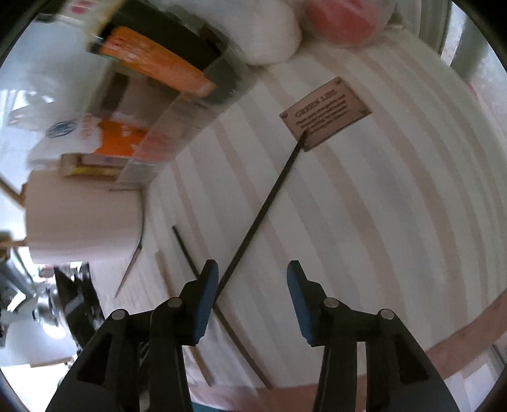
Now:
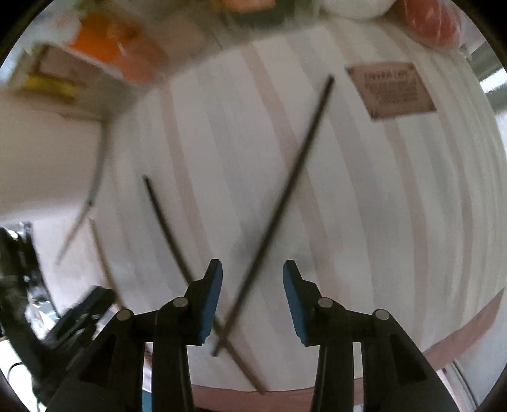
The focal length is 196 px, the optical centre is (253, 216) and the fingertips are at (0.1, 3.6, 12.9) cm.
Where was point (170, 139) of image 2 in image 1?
[183, 197]
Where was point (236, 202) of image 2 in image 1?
[224, 232]
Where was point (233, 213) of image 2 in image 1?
[226, 242]
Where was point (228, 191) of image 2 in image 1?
[219, 226]
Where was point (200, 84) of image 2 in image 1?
[192, 155]
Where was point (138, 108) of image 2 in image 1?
[160, 178]
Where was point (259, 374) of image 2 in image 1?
[267, 372]
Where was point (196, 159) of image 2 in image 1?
[199, 208]
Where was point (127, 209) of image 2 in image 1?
[164, 248]
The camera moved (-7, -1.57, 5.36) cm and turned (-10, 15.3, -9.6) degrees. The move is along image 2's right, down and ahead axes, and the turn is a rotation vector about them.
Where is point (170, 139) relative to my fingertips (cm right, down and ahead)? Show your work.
Match in image 1: (183, 197)
Lens distortion: too large to triangulate
Depth ≈ 14.6 cm
Right of the camera ≈ -6.9 cm
Down from the camera ≈ -6.4 cm
Offset = (right, down, depth) - fingertips = (-6.9, -6.4, 14.6) - (0.1, 3.6, 12.9) = (-7.0, -10.0, 1.7) cm
Is that point where the fingertips would close? no
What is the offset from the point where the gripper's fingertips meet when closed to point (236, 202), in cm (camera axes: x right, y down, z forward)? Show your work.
Match in image 1: (224, 232)
Lens distortion: small
Corrected for the turn = (224, 232) rotated by (10, -15.3, 9.6) degrees = (167, 187)
Disparity in x = 167 - 236 = -69 px
Pixels from centre = 167 - 253 = -86 px
Depth = (focal length * move right - pixels from centre * move ahead) / disparity = (196 * (-7) - (-86) * 5.36) / (-69) = (-1372 - (-460.96)) / (-69) = -911.04 / (-69) = 13.2 cm
Right of the camera = (x - centre x) * depth / focal length = (236 - 253) * 13.2 / 196 = -1.1 cm
Down from the camera = (y - centre y) * depth / focal length = (202 - 216) * 13.2 / 196 = -0.9 cm
Offset = (right, down, depth) - fingertips = (-1.1, -0.9, 13.2) - (0.1, 3.6, 12.9) = (-1.2, -4.5, 0.3) cm
Is that point where the fingertips would close? no
